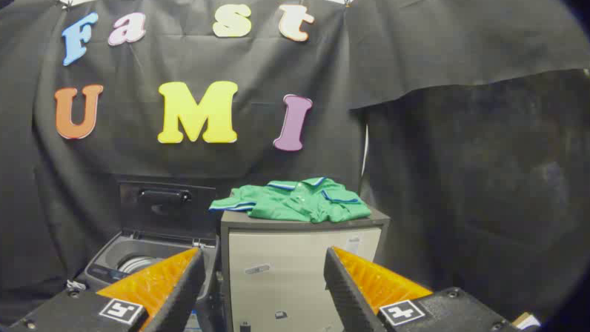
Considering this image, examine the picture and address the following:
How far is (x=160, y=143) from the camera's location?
94.5cm

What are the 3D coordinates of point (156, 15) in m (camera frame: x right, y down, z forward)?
(-0.687, -0.892, 0.827)

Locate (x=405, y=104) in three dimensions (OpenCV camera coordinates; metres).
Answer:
(0.458, -0.281, 0.869)

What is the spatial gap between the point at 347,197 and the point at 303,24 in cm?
105.1

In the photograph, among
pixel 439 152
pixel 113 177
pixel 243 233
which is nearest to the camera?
pixel 243 233

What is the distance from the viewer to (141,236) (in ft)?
2.236

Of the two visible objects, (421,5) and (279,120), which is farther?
(279,120)

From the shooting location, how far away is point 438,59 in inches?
22.94

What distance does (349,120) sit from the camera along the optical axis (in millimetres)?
1156

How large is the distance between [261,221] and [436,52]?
0.772 m

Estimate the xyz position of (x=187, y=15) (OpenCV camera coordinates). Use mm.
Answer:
(-521, -883, 882)

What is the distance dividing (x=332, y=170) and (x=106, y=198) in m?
1.149

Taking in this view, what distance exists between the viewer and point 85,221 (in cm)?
86.0

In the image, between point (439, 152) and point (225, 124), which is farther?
point (225, 124)

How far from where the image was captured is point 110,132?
86.2cm

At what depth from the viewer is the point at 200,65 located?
94.7 centimetres

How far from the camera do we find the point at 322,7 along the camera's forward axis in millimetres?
1081

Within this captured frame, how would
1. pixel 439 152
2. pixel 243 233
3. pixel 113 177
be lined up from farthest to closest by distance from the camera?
1. pixel 113 177
2. pixel 439 152
3. pixel 243 233

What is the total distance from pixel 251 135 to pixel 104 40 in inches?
40.58

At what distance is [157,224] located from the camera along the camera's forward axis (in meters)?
0.698

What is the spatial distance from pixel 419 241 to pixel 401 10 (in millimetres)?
1038

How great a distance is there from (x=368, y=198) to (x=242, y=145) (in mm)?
685
